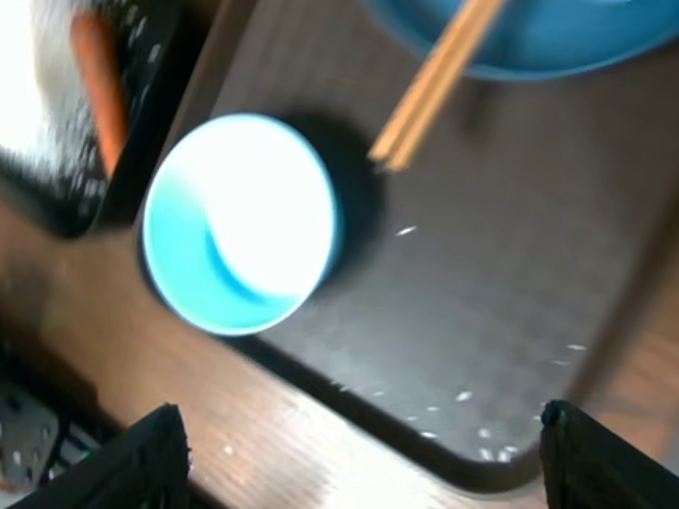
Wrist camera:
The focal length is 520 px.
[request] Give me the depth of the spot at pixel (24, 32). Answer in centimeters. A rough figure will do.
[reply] It's 41 centimeters away.
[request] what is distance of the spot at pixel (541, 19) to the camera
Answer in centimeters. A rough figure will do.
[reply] That's 28 centimeters.
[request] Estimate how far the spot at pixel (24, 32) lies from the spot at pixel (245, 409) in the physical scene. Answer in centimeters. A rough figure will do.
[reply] Looks like 34 centimeters.
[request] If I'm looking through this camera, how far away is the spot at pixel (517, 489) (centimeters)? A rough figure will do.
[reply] 27 centimeters from the camera.
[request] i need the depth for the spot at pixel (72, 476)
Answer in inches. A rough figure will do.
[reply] The camera is 3 inches from the spot at pixel (72, 476).
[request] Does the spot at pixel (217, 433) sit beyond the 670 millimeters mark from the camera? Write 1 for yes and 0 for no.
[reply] 0
